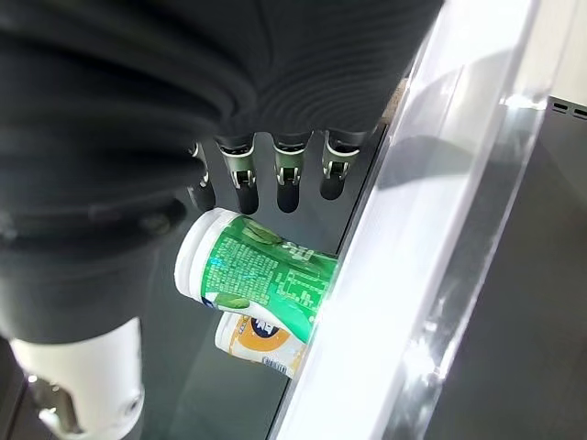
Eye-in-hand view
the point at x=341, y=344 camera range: 3.6 inches
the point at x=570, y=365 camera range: 13.1 inches
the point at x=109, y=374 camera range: 2.8 inches
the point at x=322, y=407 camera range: 3.6 inches
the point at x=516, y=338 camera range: 13.8 inches
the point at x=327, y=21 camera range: 2.0 inches
